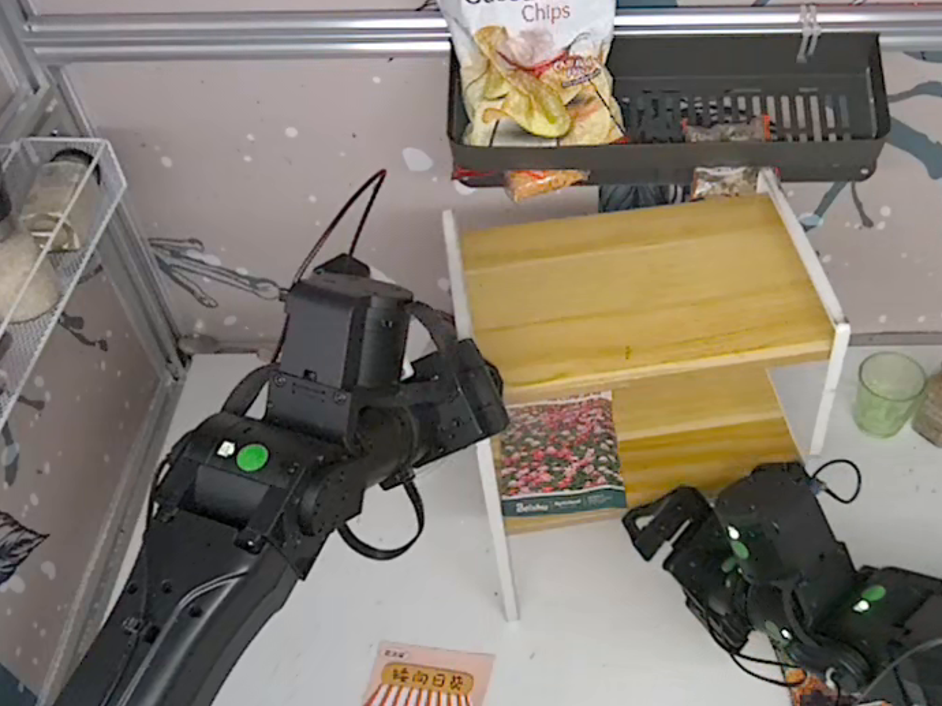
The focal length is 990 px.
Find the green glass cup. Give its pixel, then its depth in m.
(889, 383), 1.139 m
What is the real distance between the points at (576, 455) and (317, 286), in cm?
41.4
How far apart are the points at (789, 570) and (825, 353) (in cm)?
19.1
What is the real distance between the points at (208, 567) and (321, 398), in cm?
11.0
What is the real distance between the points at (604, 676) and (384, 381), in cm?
49.8
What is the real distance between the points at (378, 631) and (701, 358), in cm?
45.9
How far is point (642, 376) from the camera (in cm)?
75.0
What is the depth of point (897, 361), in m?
1.12
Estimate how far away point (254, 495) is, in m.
0.48
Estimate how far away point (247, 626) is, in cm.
47.3
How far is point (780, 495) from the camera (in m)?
0.67
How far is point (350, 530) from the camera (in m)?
0.60
